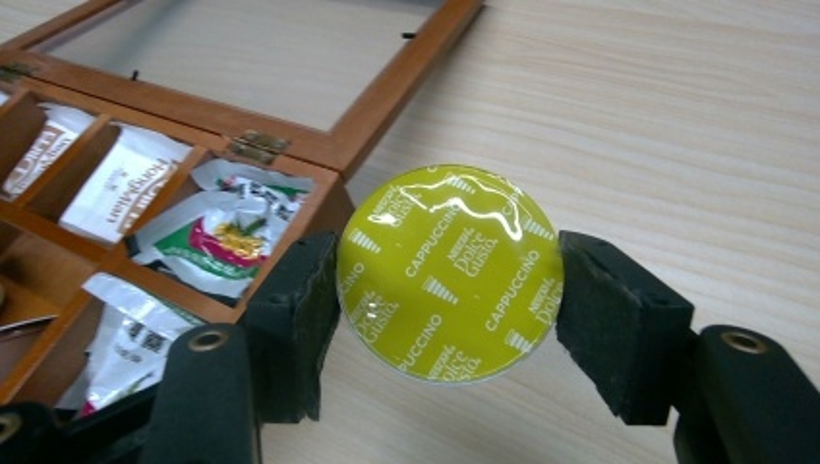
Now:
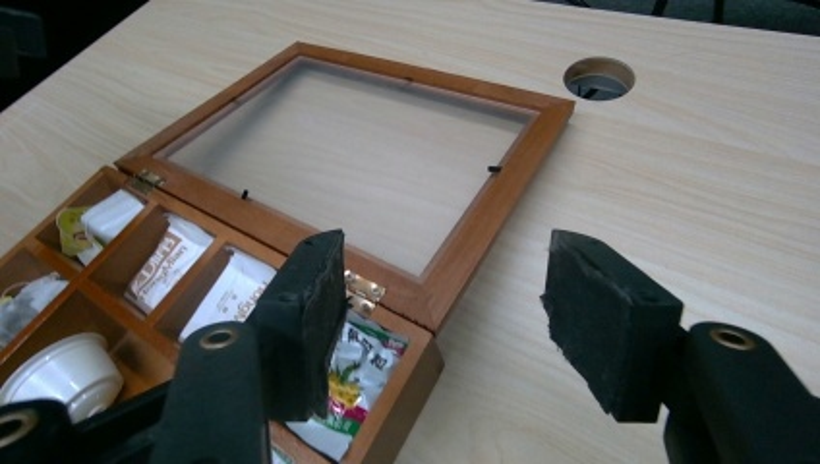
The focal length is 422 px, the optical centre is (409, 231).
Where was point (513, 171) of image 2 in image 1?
[428, 37]
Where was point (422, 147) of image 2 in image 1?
[338, 38]
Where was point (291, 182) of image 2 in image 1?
[197, 83]
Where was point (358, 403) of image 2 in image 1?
[260, 251]
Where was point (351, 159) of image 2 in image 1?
[262, 56]
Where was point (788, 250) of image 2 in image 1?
[697, 97]
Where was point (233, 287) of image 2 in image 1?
[122, 165]
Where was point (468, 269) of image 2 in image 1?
[379, 119]
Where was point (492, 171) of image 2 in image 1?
[406, 37]
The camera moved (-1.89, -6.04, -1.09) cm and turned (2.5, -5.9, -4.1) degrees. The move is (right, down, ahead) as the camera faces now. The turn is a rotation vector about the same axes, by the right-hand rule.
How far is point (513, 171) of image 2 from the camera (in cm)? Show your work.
Match in image 1: (428, 37)
Lens distortion: small
Corrected for the turn = (428, 37) rotated by (-2.5, 5.9, 4.1) degrees = (484, 60)
Shift in y = 60 - 171 = -111 px
Pixels from centre = 60 - 231 = -171 px
Depth = (focal length · move down - pixels from centre · move ahead) / shift = (422 · (-6.04) - (-171) · (-1.09)) / (-111) = (-2548.88 - 186.39) / (-111) = -2735.27 / (-111) = 24.6 cm
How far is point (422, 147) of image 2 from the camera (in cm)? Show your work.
Match in image 1: (338, 38)
Lens distortion: small
Corrected for the turn = (338, 38) rotated by (-2.5, 5.9, 4.1) degrees = (396, 59)
Shift in y = 59 - 147 = -88 px
Pixels from centre = 59 - 231 = -172 px
Depth = (focal length · move down - pixels from centre · move ahead) / shift = (422 · (-6.04) - (-172) · (-1.09)) / (-88) = (-2548.88 - 187.48) / (-88) = -2736.36 / (-88) = 31.1 cm
